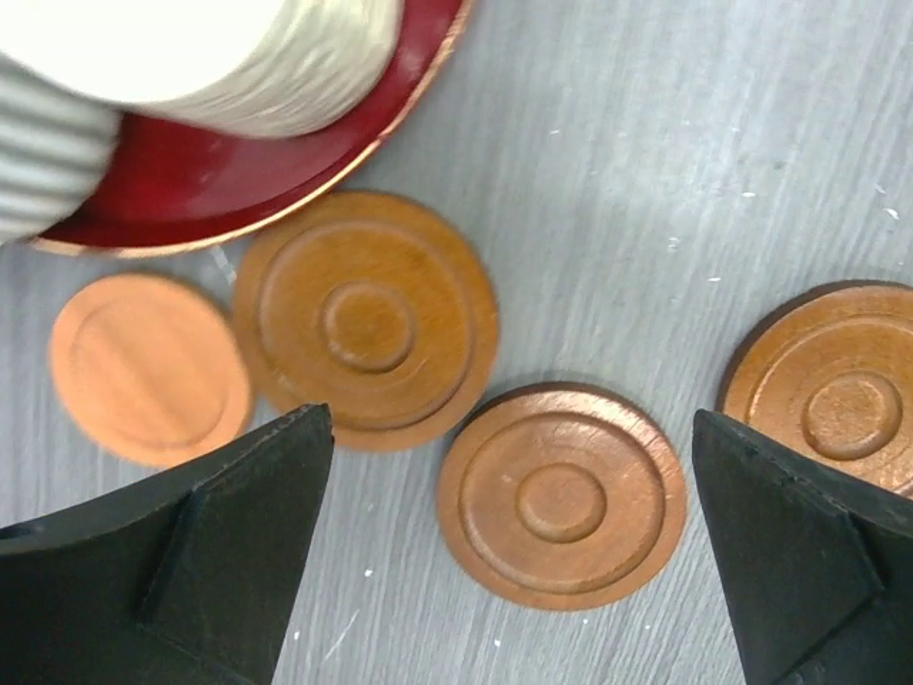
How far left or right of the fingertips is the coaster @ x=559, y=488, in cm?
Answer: 2.0 cm to the right, approximately.
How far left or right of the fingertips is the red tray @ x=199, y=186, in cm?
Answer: 12.5 cm to the left, approximately.
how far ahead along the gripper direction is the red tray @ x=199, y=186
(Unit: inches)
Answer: Around 4.8 in to go.
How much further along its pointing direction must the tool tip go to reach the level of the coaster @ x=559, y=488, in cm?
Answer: Close to 4.4 cm.
